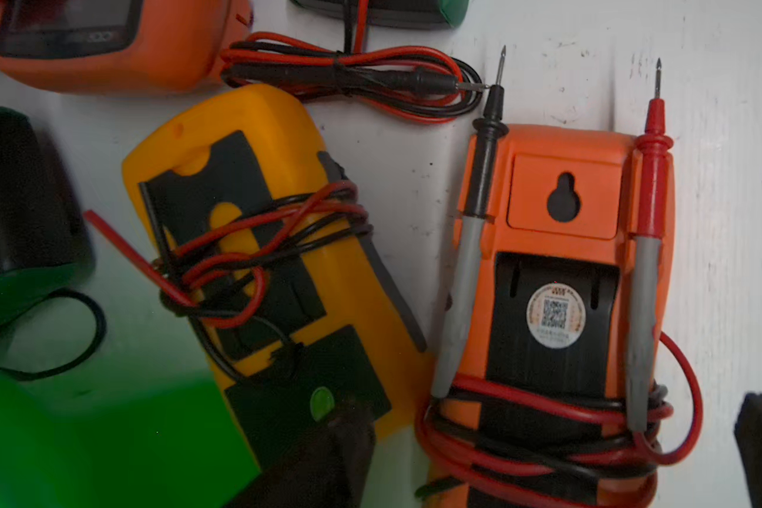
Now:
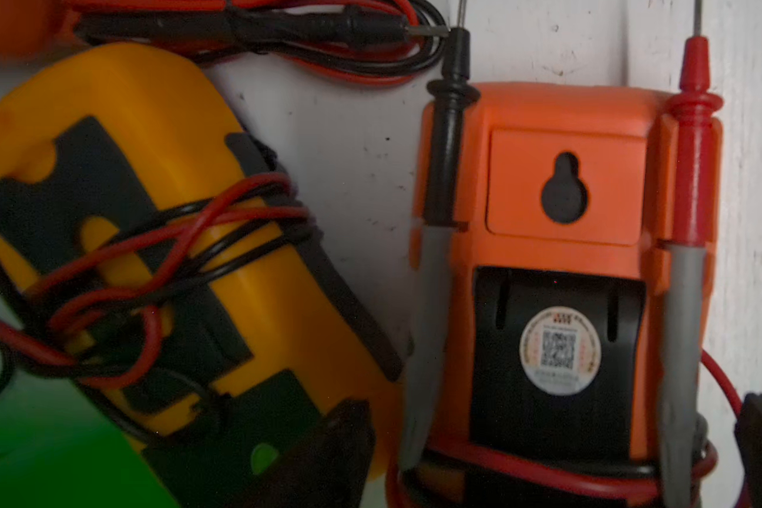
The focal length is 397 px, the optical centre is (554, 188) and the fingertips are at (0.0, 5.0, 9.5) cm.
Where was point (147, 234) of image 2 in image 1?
[263, 215]
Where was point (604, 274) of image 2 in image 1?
[590, 260]
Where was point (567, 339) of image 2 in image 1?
[562, 306]
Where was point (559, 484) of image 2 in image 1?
[551, 409]
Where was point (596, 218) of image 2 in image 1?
[585, 219]
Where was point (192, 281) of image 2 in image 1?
[291, 251]
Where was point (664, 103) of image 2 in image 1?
[634, 141]
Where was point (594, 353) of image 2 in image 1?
[580, 317]
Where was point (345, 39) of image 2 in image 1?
[412, 89]
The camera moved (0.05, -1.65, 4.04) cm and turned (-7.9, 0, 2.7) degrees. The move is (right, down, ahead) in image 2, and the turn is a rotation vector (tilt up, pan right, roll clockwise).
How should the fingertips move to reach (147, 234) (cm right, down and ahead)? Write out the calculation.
Match in image 1: (263, 215)
Lens distortion: small
Without the rotation = (263, 215) rotated by (7.9, 0, -2.7) degrees = (264, 174)
Parallax in x = 264 − 147 = 117 px
Pixels from centre = 264 − 554 = -290 px
Depth = (focal length × move right − pixels from centre × move ahead) ÷ parallax = (397 × 0.05 − (-290) × 4.04) ÷ 117 = (19.85 − (-1171.6)) ÷ 117 = 1191.45 ÷ 117 = 10.2 cm
Right of the camera = (x − centre x) × depth ÷ focal length = (147 − 554) × 10.2 ÷ 397 = -10.5 cm
Down from the camera = (y − centre y) × depth ÷ focal length = (234 − 188) × 10.2 ÷ 397 = 1.2 cm
From the fingertips = (right, down, depth) − fingertips = (-10.5, 1.2, 10.2) − (0.0, 5.0, 9.5) = (-10.5, -3.8, 0.7) cm
Between the fingers? no
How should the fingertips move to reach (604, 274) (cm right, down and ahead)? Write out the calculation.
Match in image 1: (590, 260)
Lens distortion: small
Without the rotation = (590, 260) rotated by (7.9, 0, -2.7) degrees = (591, 203)
Parallax in y = 203 − 274 = -71 px
Pixels from centre = 203 − 188 = 15 px
Depth = (focal length × move down − pixels from centre × move ahead) ÷ parallax = (397 × (-1.65) − 15 × 4.04) ÷ (-71) = (-655.05 − 60.6) ÷ (-71) = -715.65 ÷ (-71) = 10.1 cm
Right of the camera ≈ 1.3 cm
Down from the camera ≈ 2.0 cm
From the fingertips = (right, down, depth) − fingertips = (1.3, 2.0, 10.1) − (0.0, 5.0, 9.5) = (1.3, -3.0, 0.6) cm
Between the fingers? no
